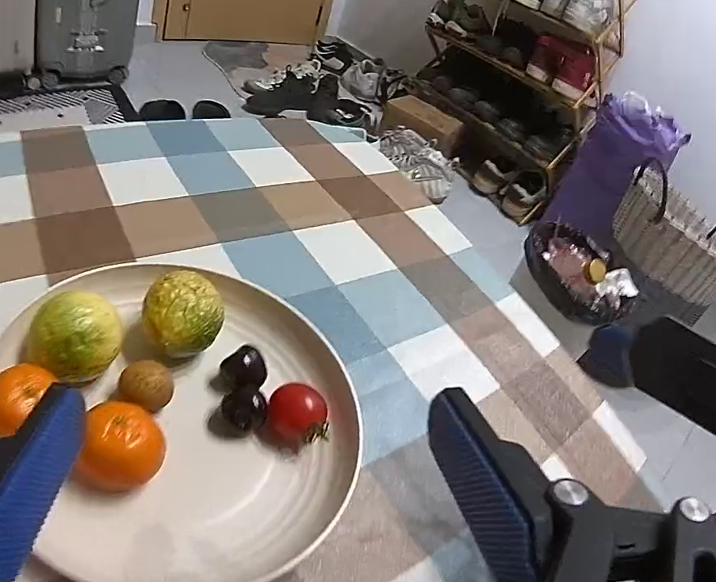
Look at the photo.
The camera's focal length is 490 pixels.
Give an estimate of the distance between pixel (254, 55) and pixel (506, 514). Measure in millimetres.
2920 millimetres
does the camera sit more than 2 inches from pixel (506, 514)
yes
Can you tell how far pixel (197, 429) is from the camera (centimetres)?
28.1 centimetres
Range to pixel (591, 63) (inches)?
60.0 inches
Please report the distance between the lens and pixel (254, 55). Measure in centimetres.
257.2 centimetres
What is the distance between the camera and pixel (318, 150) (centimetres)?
60.4 centimetres
